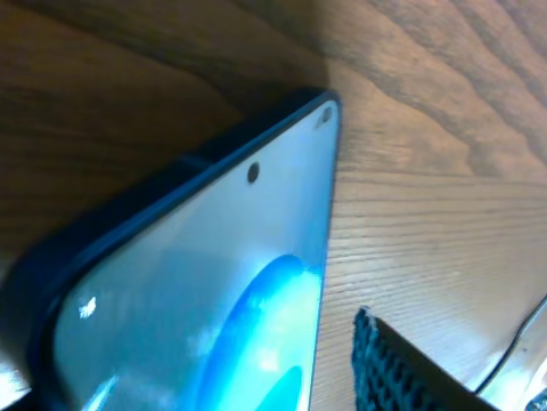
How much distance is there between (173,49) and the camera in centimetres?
6.5

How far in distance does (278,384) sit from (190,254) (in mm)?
65

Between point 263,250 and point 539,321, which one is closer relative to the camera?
point 263,250

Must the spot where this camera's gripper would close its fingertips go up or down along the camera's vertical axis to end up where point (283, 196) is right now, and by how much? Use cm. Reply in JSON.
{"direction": "up", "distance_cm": 3.6}

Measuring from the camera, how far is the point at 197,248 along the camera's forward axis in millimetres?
72

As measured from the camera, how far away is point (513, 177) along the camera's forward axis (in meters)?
0.172

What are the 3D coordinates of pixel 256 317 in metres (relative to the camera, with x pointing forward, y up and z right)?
(0.094, -0.028, -0.004)

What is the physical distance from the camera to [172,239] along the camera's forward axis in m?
0.068

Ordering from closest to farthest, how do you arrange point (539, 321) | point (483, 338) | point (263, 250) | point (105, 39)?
point (105, 39), point (263, 250), point (483, 338), point (539, 321)

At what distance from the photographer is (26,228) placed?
0.213ft

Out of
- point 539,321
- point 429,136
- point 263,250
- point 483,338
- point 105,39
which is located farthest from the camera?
point 539,321

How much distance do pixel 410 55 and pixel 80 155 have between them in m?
0.084

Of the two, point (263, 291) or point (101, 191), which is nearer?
point (101, 191)

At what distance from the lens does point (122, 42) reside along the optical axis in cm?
6.0

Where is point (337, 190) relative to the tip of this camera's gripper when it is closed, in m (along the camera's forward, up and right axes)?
(0.013, 0.038, 0.023)

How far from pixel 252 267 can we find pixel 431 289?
0.130 metres

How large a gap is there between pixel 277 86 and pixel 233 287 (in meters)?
0.045

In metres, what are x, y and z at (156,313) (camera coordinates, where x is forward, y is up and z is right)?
(0.071, -0.021, -0.023)

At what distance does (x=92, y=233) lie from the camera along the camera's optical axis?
0.066 m

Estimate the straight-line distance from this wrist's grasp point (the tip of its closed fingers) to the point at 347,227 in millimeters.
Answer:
46

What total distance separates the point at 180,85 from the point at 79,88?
1.7 centimetres

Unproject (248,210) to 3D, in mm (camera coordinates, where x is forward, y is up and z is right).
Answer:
(78, -1, -5)

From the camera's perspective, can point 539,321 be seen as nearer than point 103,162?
No

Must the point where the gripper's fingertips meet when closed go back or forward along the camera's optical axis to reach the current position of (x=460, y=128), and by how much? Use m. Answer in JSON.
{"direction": "forward", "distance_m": 0.033}

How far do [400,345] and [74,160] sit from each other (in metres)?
0.074

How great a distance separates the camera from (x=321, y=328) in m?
0.142

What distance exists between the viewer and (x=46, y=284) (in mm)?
61
